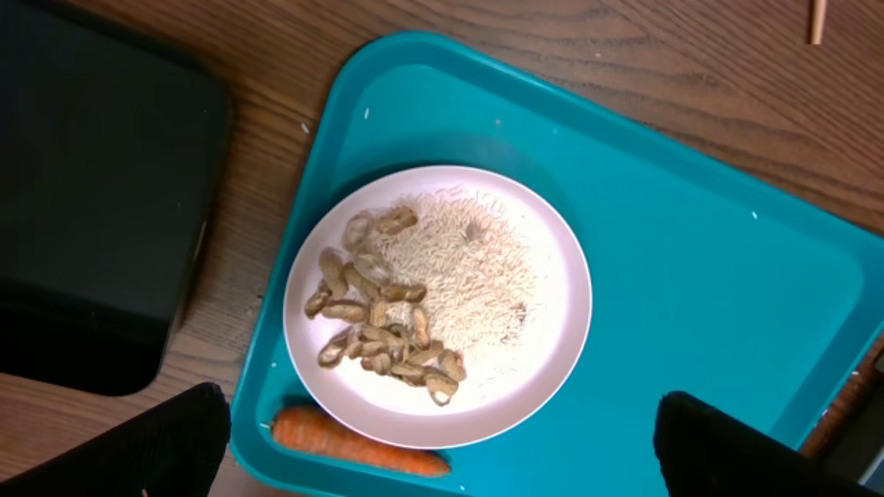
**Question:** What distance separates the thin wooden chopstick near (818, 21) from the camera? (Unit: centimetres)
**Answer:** roughly 26.7 cm

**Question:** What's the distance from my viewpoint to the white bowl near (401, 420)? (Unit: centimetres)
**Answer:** roughly 29.8 cm

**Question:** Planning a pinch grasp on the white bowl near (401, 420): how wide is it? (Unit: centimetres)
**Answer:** roughly 18.5 cm

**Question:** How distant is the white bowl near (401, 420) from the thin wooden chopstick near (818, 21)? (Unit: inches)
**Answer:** roughly 14.1 in

